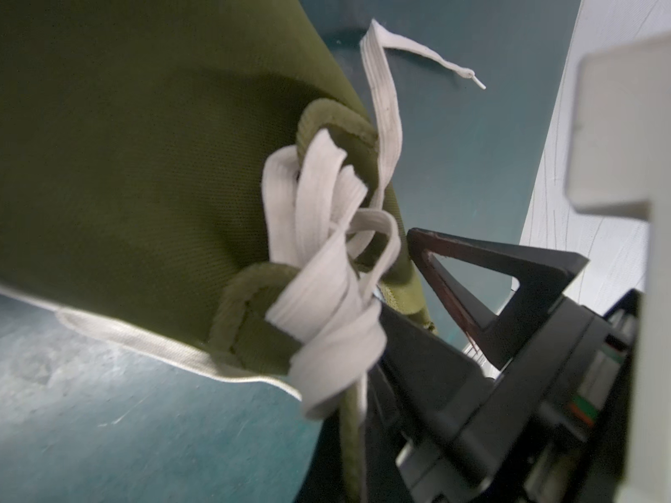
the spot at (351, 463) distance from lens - 6.4 cm.
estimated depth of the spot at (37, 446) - 10.2 cm.
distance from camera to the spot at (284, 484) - 21.0 cm.
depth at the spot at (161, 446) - 13.4 cm.
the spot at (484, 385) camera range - 9.3 cm.
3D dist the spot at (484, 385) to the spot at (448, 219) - 18.2 cm.
